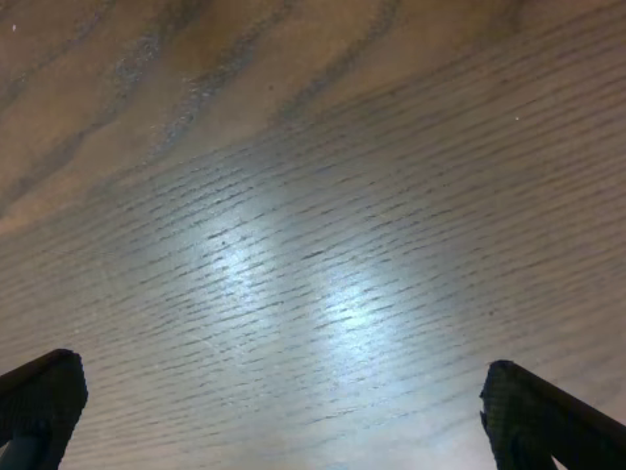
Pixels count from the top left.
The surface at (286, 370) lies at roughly 0.20 meters from the camera.
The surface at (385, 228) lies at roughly 0.16 meters from the camera.
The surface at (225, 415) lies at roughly 0.22 meters from the camera.
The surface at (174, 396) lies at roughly 0.21 meters from the camera.
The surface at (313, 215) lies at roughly 0.16 meters from the camera.
